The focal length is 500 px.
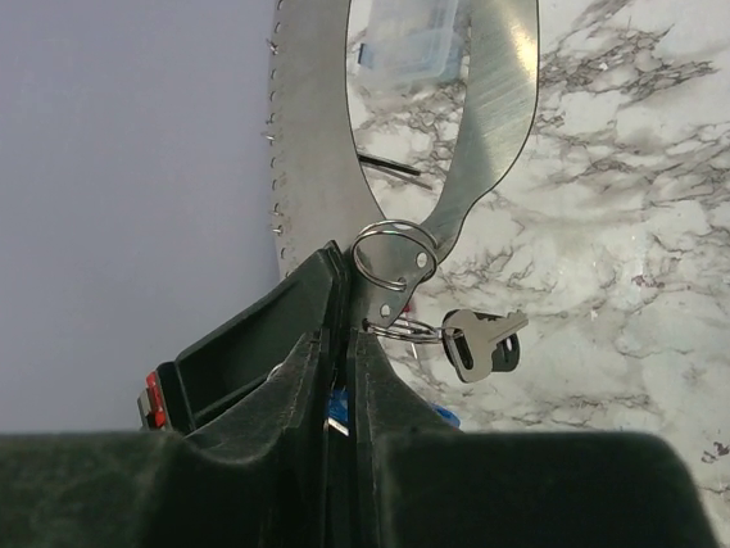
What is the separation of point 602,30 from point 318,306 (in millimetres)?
446

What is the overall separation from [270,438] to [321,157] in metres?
0.116

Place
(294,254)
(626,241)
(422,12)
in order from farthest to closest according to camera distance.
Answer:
(422,12), (626,241), (294,254)

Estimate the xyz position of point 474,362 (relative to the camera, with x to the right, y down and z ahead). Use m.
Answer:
(0.033, 0.027, 0.154)

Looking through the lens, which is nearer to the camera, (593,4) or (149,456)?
(149,456)

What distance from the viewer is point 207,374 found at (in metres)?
0.184

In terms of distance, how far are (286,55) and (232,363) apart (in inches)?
4.59

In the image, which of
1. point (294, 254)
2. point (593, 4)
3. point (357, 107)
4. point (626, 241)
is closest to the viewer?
point (294, 254)

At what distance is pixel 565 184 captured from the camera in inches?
18.35

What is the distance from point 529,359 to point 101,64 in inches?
24.98

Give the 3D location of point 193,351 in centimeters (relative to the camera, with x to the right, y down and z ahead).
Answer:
(-6.2, 2.8, 18.1)

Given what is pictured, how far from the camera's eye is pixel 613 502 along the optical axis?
0.029 m

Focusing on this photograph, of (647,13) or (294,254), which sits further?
(647,13)

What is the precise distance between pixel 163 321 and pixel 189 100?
1.060 ft

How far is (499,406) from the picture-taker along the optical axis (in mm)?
490

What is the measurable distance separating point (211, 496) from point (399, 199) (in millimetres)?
592

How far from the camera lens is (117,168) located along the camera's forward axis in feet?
2.207

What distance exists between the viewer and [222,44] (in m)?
0.757

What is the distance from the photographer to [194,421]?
0.177 m

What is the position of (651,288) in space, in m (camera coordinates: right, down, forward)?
(0.231, 0.011, 0.402)

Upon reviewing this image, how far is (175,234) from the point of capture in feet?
2.399

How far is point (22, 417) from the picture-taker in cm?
61.9
